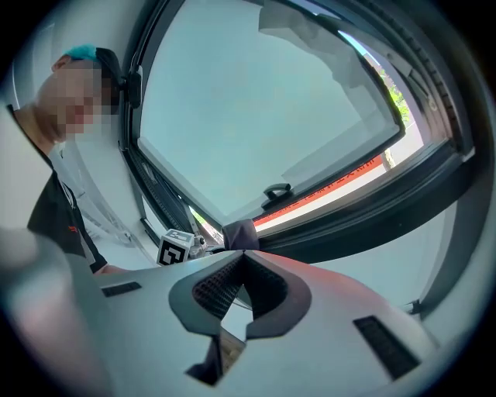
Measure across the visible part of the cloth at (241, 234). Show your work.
Physical size ≈ 7.7 cm
Edges: (223, 237), (257, 233)
Size in pixels = √((257 - 223)² + (237 - 233)²) = 34 px
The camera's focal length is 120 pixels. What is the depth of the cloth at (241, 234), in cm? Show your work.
Depth = focal length · physical size / size in pixels = 120 · 7.7 / 34 = 27.2 cm
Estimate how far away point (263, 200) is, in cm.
42.9
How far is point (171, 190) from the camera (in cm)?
56.5
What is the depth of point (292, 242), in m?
0.203
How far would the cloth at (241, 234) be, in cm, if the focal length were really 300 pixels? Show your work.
Depth = focal length · physical size / size in pixels = 300 · 7.7 / 34 = 67.9 cm
